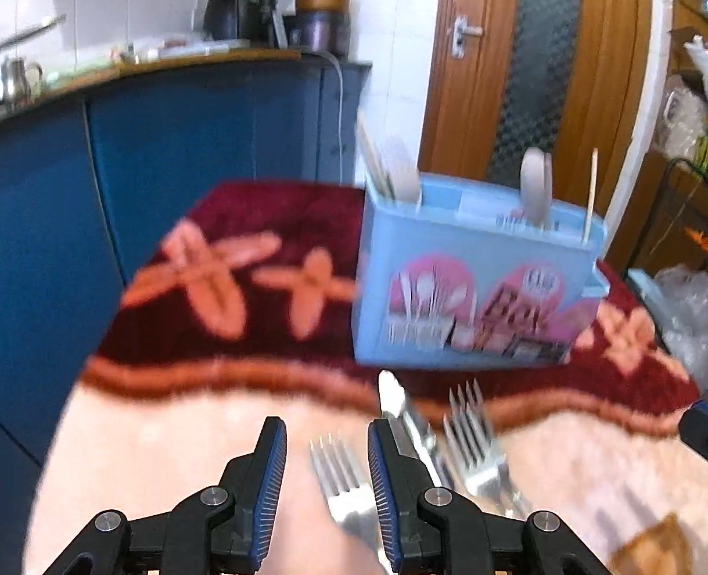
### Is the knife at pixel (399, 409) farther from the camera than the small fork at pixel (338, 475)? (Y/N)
Y

